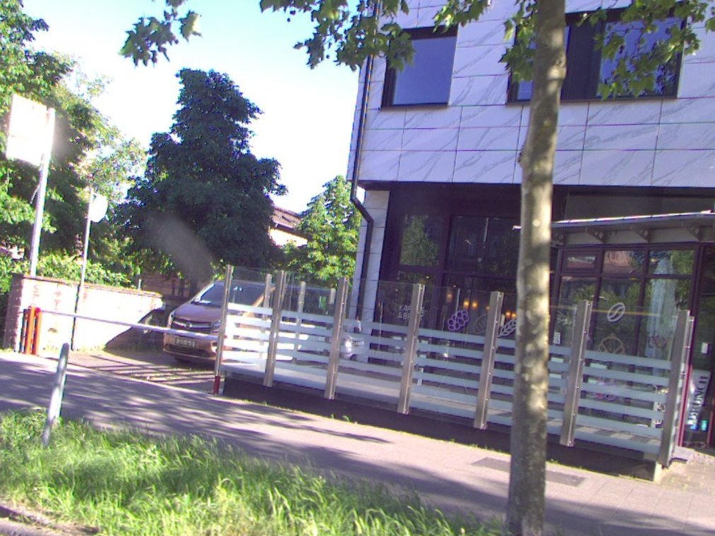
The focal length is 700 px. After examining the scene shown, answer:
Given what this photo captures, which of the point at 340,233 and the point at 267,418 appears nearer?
the point at 267,418

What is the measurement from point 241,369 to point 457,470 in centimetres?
489

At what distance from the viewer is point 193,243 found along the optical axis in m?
28.9

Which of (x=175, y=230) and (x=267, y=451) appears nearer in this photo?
(x=267, y=451)

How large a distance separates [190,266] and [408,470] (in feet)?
81.1

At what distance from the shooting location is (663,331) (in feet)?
36.9

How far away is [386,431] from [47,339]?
861 centimetres

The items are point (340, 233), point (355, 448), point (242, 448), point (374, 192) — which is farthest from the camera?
point (340, 233)

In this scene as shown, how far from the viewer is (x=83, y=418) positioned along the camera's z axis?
8.06 metres

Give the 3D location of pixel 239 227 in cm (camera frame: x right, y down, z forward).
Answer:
(-444, -145, 2629)

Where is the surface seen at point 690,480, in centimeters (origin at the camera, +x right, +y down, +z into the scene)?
(427, 262, 880)

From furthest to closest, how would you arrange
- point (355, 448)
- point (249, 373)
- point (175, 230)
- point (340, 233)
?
point (340, 233) > point (175, 230) > point (249, 373) > point (355, 448)

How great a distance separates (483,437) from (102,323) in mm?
7781

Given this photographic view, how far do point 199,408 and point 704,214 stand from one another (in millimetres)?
7929

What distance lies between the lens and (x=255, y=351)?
37.3ft

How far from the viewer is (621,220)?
1145 cm

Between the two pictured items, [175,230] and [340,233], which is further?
[340,233]

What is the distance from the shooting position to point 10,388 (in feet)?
31.8

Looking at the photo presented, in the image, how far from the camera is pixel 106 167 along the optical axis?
46.7 meters

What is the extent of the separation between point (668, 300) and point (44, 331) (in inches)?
479

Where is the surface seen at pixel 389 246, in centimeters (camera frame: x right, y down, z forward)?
(70, -45, 1566)

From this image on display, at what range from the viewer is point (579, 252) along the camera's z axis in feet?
41.4

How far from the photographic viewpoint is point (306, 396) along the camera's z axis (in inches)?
431
